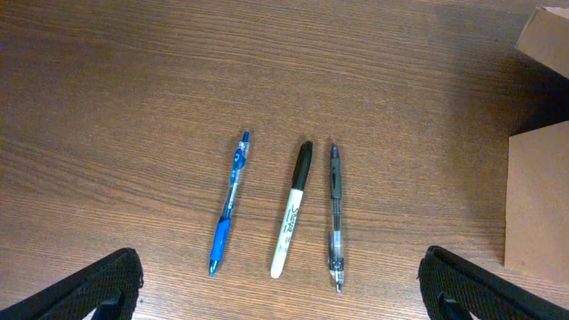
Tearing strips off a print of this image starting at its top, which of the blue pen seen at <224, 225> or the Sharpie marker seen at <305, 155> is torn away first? The Sharpie marker
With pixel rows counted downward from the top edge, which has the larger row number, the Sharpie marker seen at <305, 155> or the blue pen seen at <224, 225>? The blue pen
